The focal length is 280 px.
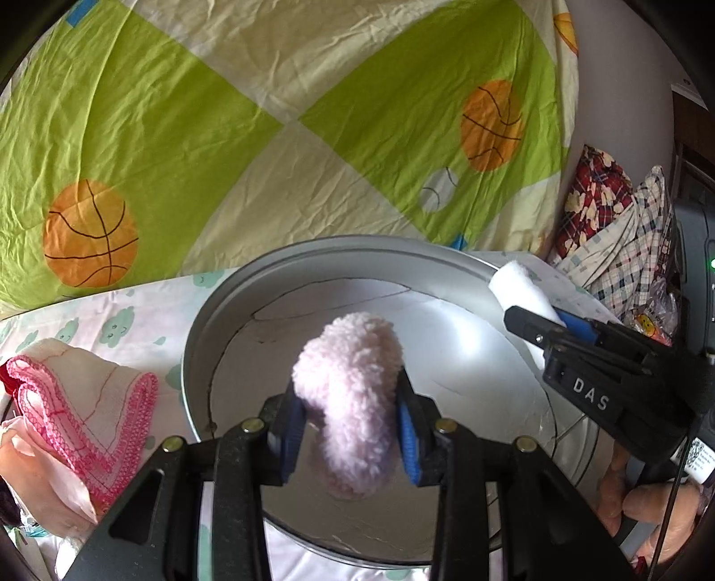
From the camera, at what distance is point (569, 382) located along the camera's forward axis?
88 mm

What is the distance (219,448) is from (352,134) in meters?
0.323

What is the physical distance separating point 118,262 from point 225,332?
0.206 meters

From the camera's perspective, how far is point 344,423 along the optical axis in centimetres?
8.9

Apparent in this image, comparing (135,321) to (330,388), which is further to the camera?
(135,321)

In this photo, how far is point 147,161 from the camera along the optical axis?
0.608 ft

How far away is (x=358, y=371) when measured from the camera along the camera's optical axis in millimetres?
99

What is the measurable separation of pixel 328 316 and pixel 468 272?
5.85 inches

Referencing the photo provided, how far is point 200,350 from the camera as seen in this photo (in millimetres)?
149

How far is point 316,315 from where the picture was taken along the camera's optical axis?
10.01 inches

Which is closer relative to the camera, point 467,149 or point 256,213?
point 256,213

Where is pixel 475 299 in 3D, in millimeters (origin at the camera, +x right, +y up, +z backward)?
(134, 6, -268)

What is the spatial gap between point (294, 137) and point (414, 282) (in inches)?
8.17

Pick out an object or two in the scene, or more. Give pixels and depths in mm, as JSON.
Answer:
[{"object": "white towel", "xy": [517, 285], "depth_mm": 164}, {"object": "round metal tin", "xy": [313, 258], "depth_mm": 256}, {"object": "fluffy pink cloth", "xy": [350, 397], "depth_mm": 94}]

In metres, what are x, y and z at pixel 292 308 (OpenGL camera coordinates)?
(-0.053, -0.003, -0.251)

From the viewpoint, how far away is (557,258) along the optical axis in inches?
20.99

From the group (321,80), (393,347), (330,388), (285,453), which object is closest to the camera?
(285,453)

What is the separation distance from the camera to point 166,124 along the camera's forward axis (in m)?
0.171
